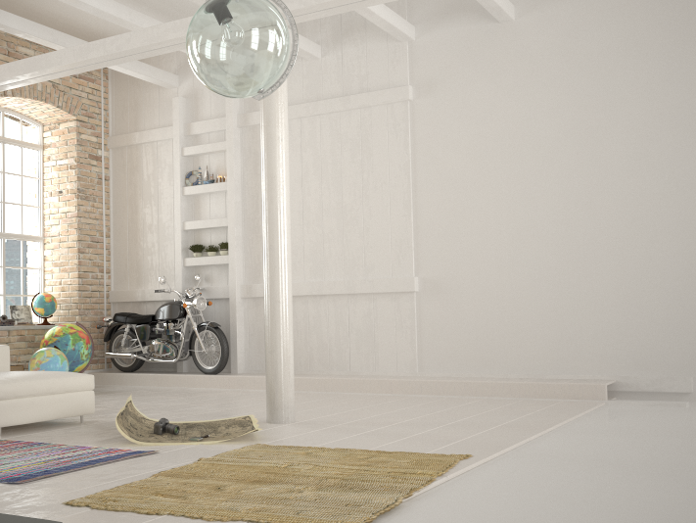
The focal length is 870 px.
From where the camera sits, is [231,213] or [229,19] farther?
[231,213]

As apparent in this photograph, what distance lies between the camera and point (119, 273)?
12242mm

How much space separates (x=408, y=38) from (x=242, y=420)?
534 centimetres

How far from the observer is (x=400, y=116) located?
10.5m

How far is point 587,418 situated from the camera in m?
7.62

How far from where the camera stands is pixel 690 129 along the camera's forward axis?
9156 mm

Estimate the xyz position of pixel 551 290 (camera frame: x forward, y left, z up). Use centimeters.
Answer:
(966, -215, -31)

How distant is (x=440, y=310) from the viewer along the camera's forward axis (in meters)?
10.2

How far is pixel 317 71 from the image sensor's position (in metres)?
11.0

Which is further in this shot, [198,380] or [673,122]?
[198,380]

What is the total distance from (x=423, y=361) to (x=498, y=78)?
3287mm

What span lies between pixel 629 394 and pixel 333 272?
3577mm

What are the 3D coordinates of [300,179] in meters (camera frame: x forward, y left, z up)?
(11.03, 0.61, 1.03)

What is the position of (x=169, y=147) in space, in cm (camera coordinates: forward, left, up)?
(1195, 247, 159)

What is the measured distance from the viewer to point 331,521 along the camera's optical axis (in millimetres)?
3688

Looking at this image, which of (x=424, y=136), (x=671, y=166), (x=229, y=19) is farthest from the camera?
(x=424, y=136)

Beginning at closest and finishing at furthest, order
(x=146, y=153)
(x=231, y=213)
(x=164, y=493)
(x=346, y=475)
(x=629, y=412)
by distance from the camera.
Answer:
(x=164, y=493)
(x=346, y=475)
(x=629, y=412)
(x=231, y=213)
(x=146, y=153)

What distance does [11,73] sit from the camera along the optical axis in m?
8.96

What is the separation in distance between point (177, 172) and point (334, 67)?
256 centimetres

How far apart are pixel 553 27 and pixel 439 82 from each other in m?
1.34

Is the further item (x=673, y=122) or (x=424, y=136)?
(x=424, y=136)

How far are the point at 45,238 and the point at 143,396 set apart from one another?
3.38 metres

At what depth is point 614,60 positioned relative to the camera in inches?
374
